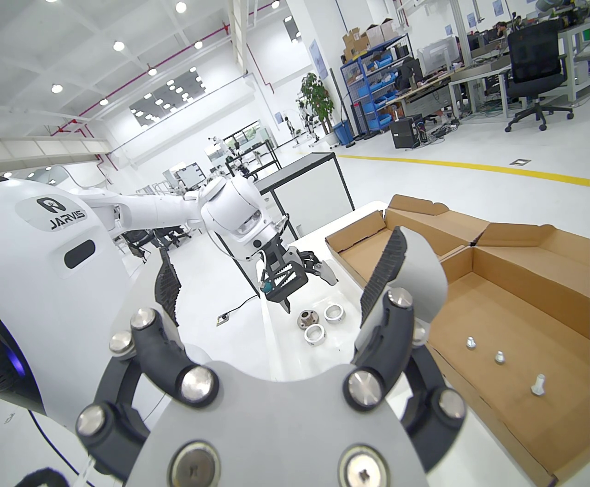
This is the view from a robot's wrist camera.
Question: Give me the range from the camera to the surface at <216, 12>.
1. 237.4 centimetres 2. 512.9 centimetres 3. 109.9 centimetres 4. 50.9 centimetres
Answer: 2

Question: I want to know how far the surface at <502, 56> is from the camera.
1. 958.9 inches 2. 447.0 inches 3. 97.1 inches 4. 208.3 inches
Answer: 3

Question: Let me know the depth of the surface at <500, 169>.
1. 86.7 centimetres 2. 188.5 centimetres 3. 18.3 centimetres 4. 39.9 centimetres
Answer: 2

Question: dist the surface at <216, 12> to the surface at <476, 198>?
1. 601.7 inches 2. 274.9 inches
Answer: 2

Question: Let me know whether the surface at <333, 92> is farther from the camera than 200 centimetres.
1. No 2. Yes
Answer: 2

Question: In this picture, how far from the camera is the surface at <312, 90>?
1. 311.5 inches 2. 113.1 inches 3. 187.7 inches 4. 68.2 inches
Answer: 3

